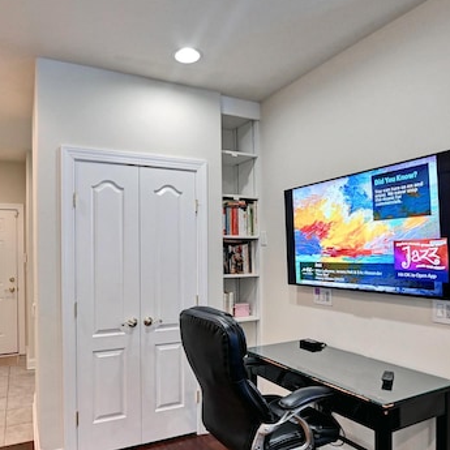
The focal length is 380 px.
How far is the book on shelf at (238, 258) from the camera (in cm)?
326.6
